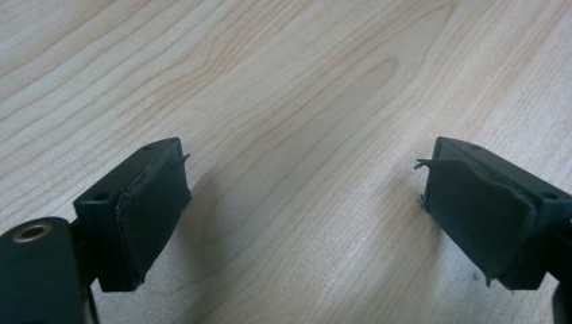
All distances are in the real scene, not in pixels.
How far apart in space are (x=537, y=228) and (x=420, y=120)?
6.3cm

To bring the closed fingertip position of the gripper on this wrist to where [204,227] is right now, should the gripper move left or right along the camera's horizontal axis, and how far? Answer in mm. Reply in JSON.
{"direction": "left", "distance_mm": 37}

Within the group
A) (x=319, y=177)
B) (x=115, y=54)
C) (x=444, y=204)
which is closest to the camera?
(x=444, y=204)

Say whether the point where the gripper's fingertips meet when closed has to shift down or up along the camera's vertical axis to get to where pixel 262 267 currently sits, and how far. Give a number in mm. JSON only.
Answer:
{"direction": "down", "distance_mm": 27}

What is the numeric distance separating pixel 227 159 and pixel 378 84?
0.227 feet

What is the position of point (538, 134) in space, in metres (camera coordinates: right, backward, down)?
(0.099, -0.113, -0.011)

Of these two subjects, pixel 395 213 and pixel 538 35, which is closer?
pixel 395 213

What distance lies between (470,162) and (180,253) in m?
0.090

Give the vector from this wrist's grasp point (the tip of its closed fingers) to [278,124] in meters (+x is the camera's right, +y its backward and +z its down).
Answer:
(-0.013, 0.000, -0.022)

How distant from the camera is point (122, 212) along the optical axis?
0.201 feet

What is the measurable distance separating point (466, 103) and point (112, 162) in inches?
5.50

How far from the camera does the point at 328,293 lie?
0.091m

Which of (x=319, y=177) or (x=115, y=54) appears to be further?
(x=115, y=54)

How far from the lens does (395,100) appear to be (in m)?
0.119

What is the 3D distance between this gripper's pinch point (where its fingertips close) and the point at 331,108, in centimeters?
3.0

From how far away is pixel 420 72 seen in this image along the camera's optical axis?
124mm

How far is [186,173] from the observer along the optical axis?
0.107m

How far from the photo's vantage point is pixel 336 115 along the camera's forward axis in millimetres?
116

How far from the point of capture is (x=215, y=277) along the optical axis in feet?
0.305

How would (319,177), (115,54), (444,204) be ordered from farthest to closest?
(115,54)
(319,177)
(444,204)

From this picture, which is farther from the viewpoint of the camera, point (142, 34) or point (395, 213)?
point (142, 34)

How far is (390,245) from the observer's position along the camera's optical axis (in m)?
0.097

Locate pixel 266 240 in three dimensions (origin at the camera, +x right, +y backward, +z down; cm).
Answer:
(-0.7, -9.7, 2.6)

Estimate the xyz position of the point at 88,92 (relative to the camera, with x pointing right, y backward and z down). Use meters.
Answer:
(-0.081, -0.119, -0.029)

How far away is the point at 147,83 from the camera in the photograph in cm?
12.1

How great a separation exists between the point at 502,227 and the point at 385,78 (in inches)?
2.99

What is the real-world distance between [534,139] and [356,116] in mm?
69
